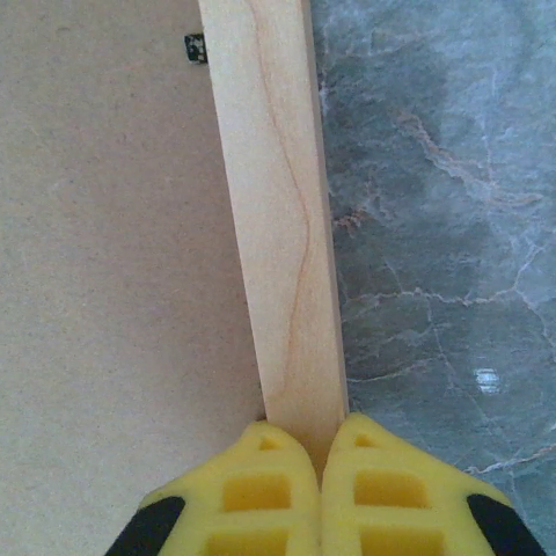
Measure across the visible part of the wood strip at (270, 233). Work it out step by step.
Physical size ~ 1.6 cm
Endpoints: (238, 238), (329, 224)
Size in the image = sqrt((329 - 238)**2 + (238 - 224)**2) = 92 px
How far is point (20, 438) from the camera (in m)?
0.116
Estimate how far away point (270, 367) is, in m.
0.086
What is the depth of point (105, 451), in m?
0.114
